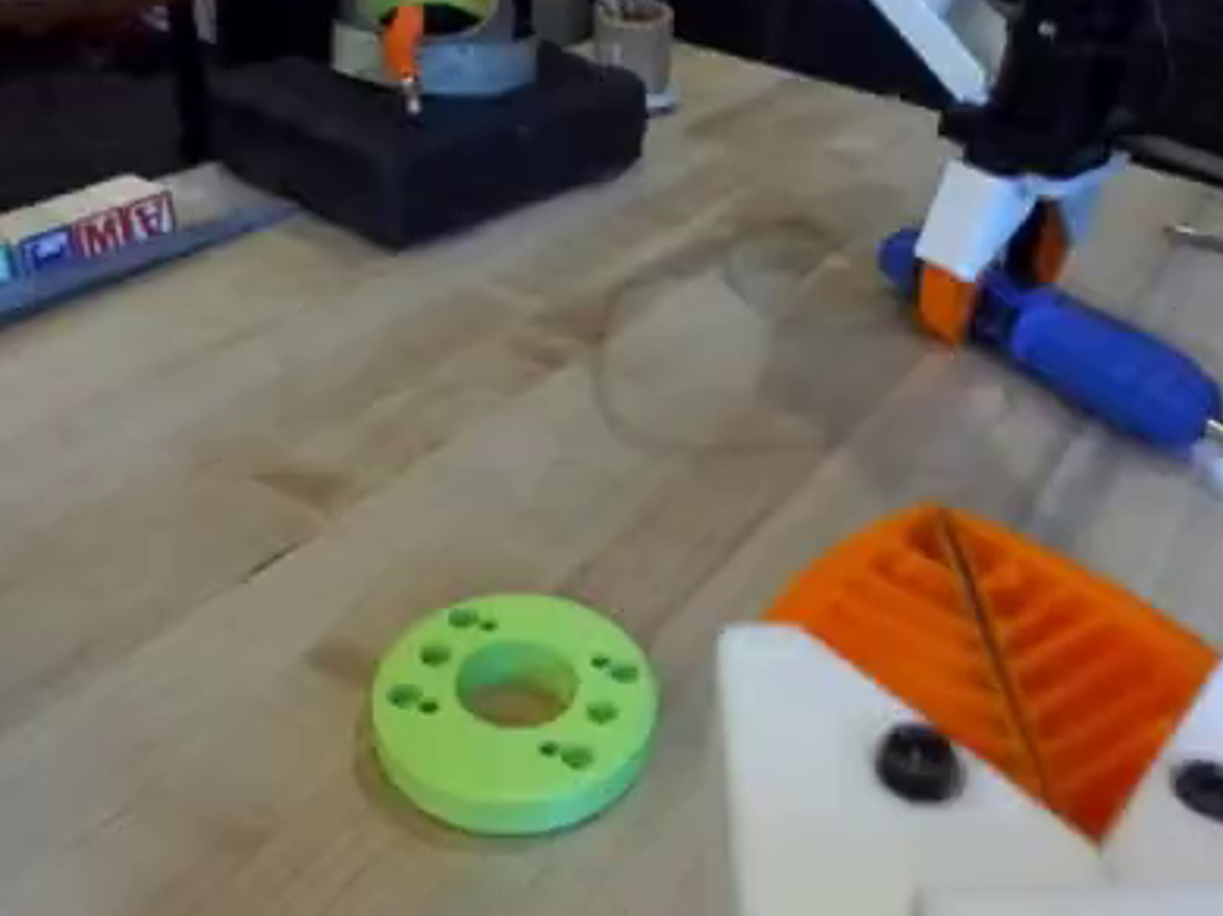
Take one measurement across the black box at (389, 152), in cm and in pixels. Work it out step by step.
True span ≈ 26.6 cm
Edges: (221, 162), (644, 137)
Apparent span = √((644 - 221)² + (162 - 137)²) = 424 px
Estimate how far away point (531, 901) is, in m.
0.321
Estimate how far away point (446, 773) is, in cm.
33.1
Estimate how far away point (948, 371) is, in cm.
59.7
